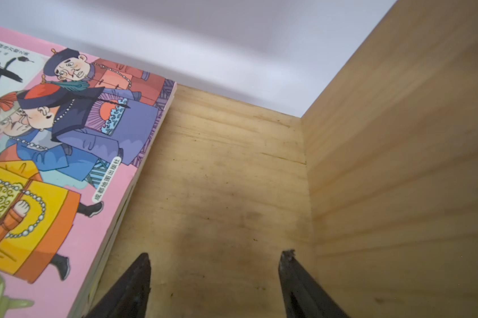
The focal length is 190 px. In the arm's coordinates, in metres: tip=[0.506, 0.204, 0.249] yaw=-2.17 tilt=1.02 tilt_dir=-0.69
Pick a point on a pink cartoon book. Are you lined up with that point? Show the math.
Pink cartoon book: at (56, 115)
Where the gripper would land if lowered vertically: (207, 267)
Error right in the image ~ -0.112 m
Error up in the image ~ 0.087 m
Image right, in the arm's axes = (cos(yaw), sin(yaw)) = (cos(-2.17), sin(-2.17)) = (-0.564, -0.826)
Image up, in the arm's axes = (-sin(yaw), cos(yaw)) = (0.826, -0.564)
Move = error right * image right + error up * image up = -0.112 * (-0.564, -0.826) + 0.087 * (0.826, -0.564) = (0.135, 0.043) m
Target = tip + move = (0.506, 0.204) + (0.135, 0.043) = (0.641, 0.247) m
Distance to move = sqrt(0.135**2 + 0.043**2) = 0.142 m
Lined up (within 0.02 m)? 0.142 >= 0.02, so no
